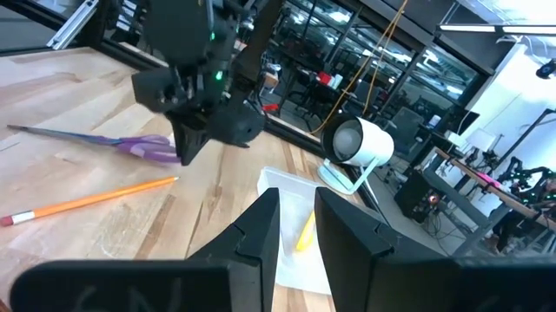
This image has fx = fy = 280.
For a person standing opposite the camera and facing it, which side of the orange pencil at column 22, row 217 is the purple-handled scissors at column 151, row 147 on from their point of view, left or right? left
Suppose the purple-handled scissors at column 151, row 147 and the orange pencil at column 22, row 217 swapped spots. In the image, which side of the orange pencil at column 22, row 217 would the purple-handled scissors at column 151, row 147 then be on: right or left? left
